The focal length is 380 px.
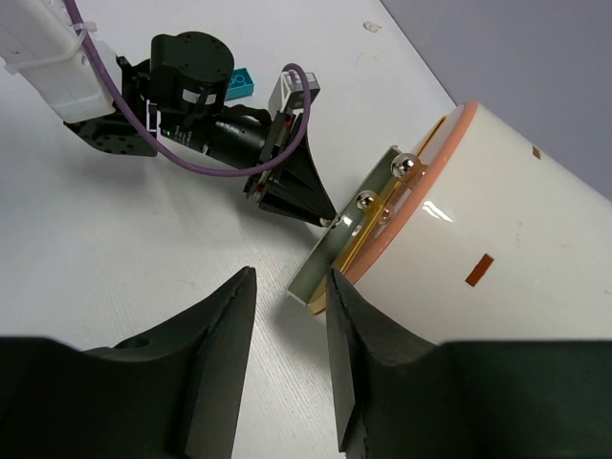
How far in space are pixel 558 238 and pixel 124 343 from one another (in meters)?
0.258

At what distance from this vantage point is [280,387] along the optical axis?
412mm

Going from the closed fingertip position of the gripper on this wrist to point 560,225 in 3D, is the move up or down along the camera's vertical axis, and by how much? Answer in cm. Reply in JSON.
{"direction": "up", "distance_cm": 2.3}

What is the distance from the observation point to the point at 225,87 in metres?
0.341

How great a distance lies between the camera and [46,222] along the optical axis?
1.396 ft

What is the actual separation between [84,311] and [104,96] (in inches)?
8.96

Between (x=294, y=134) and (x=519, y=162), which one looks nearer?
(x=519, y=162)

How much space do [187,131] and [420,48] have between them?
1.493ft

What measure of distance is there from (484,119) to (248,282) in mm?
229

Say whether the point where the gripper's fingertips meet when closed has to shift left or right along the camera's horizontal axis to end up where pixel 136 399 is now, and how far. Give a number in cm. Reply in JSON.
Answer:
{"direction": "left", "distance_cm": 1.7}

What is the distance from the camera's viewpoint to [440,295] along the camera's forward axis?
24.3 centimetres

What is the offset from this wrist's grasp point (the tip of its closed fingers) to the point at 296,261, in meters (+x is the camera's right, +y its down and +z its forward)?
(-0.005, 0.016, 0.317)

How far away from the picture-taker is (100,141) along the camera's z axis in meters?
0.358

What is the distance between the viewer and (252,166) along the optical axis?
1.342 ft

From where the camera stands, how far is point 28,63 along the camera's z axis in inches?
11.10

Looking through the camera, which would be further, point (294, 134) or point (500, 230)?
point (294, 134)

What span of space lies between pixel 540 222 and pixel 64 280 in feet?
1.489

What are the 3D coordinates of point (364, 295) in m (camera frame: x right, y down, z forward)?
(0.041, 0.042, 0.265)

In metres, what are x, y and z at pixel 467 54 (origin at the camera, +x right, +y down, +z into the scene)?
(0.242, -0.273, 0.559)

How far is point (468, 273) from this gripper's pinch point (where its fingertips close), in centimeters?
14.1

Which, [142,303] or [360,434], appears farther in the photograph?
[142,303]

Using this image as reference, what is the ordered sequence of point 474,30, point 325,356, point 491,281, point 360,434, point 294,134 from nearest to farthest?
point 360,434
point 491,281
point 294,134
point 325,356
point 474,30

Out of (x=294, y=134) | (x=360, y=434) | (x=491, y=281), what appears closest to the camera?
(x=360, y=434)

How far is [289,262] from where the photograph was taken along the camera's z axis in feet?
1.524

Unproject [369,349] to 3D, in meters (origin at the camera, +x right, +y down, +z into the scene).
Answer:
(0.012, 0.022, 0.072)

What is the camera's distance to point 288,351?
0.427 m

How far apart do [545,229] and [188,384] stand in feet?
0.812
